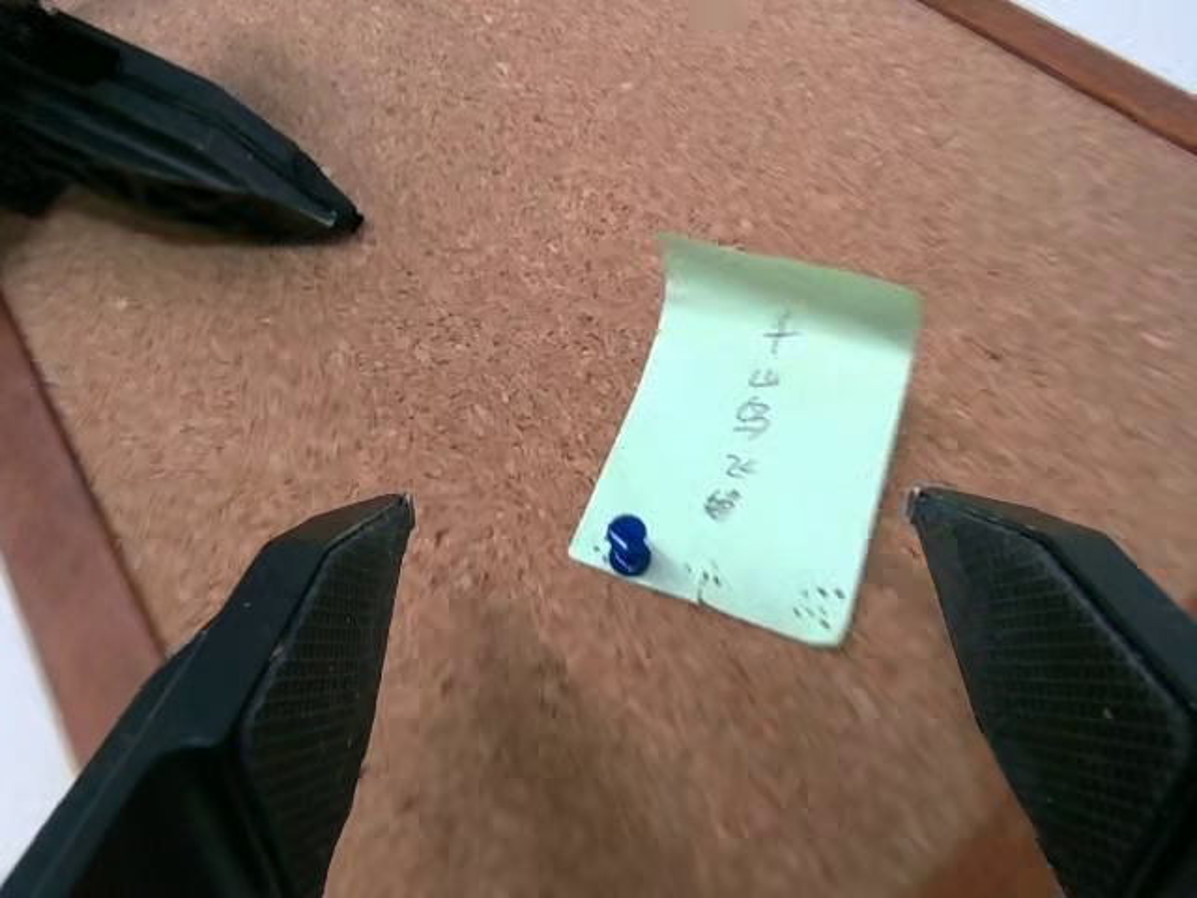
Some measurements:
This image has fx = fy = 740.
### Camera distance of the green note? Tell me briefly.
Roughly 14.9 cm.

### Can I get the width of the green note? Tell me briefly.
5.2 cm

